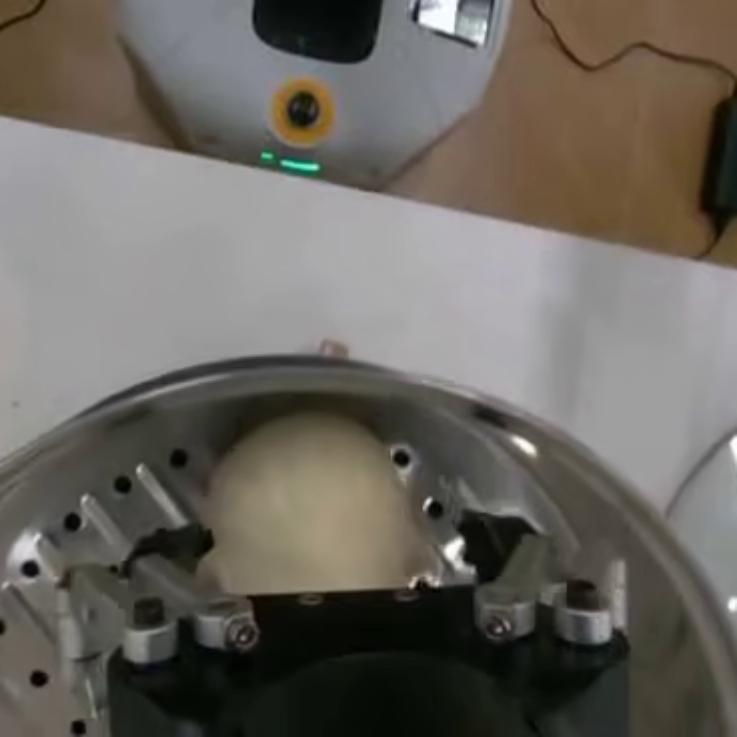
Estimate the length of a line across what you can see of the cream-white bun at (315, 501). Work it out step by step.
True span ≈ 7.7 cm
Edge pixels: (202, 506), (408, 498)
Span in pixels = √((408 − 202)² + (506 − 498)²) = 206 px
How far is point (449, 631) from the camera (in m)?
0.15
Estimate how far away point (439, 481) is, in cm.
25.9
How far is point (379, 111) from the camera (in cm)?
90.7
